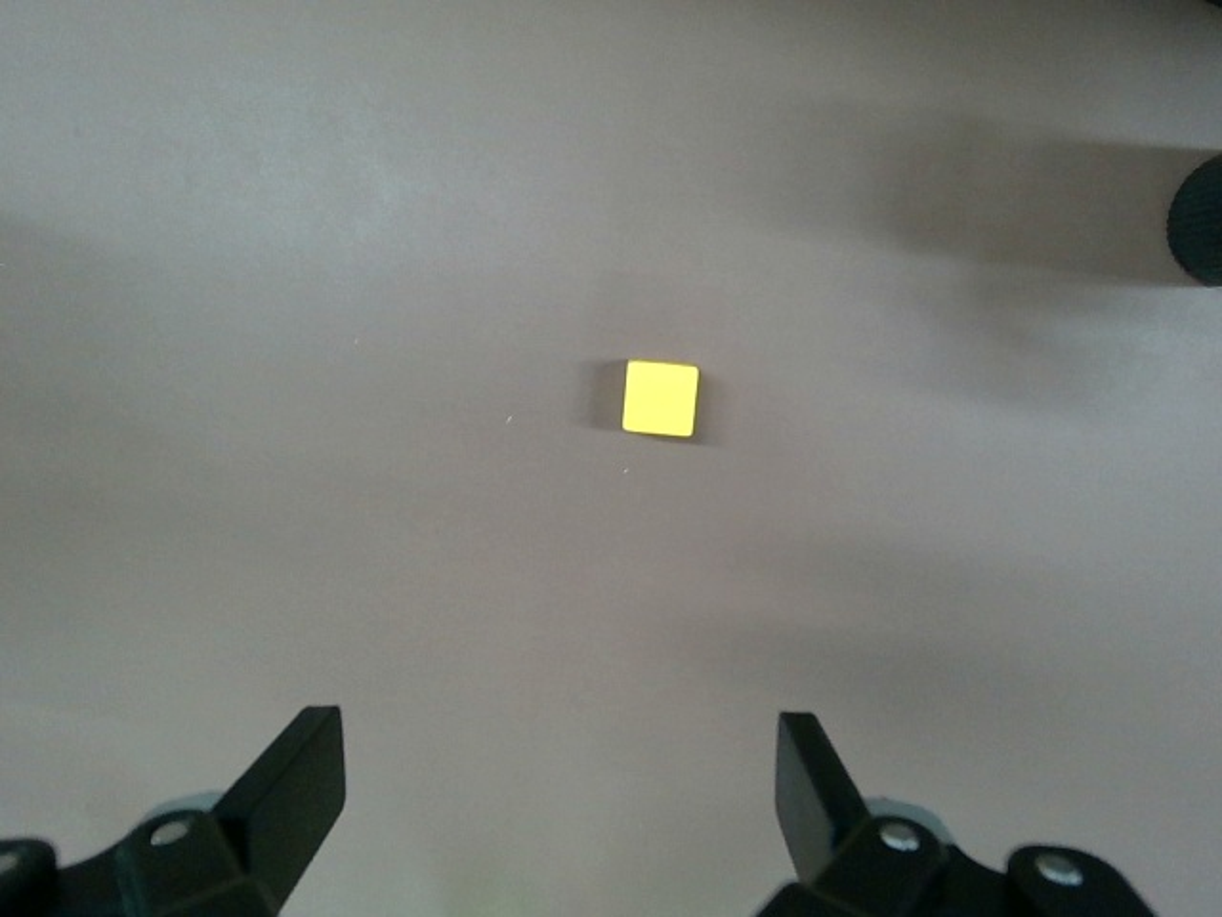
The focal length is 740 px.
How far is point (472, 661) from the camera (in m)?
0.612
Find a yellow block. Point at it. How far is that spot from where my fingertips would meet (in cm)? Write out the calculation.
Where the fingertips would meet: pixel (567, 730), depth ≈ 16.4 cm
Yellow block: pixel (659, 390), depth ≈ 52.1 cm
Ahead = object depth − fingertip depth = 52.1 − 16.4 = 35.7 cm
Right of the fingertips ≈ 4.2 cm
Down from the fingertips ≈ -11.0 cm
Straight-line distance = √(ahead² + right² + down²) = √(35.7² + 4.2² + (-11.0)²) = 37.6 cm
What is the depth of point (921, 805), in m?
0.624
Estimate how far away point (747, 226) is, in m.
0.546
